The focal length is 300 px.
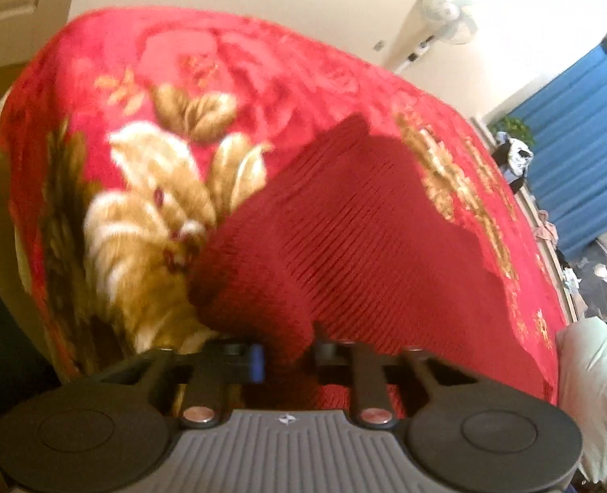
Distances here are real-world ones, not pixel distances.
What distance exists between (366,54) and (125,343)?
2232 mm

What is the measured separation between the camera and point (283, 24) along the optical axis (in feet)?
4.14

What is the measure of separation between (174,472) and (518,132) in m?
2.51

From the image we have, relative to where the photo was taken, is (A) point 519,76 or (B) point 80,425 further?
(A) point 519,76

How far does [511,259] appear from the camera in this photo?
2.169ft

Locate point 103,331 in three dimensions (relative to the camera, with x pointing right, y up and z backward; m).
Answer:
(-0.113, -0.048, -0.139)

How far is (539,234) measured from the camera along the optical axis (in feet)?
5.23

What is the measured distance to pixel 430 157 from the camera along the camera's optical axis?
53.0 cm

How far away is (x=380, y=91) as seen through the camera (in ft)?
1.74

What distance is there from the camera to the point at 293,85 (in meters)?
0.32

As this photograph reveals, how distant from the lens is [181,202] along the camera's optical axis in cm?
17.7

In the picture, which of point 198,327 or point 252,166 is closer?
point 198,327

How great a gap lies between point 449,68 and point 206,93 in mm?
2126

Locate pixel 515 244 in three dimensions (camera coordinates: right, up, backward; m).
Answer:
(0.681, 0.012, -0.793)

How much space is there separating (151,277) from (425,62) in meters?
2.27

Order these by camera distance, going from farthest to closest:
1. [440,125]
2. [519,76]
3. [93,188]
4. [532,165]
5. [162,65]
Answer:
[532,165], [519,76], [440,125], [162,65], [93,188]

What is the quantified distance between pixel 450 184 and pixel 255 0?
123.7cm

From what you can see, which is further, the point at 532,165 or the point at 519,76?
the point at 532,165

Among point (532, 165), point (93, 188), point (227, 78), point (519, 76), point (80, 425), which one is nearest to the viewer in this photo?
point (80, 425)

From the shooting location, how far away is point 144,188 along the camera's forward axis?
163 millimetres

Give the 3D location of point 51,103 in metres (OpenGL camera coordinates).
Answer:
(-0.193, 0.113, -0.151)

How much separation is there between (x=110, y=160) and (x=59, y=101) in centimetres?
8.5

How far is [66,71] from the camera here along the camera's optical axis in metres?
0.16
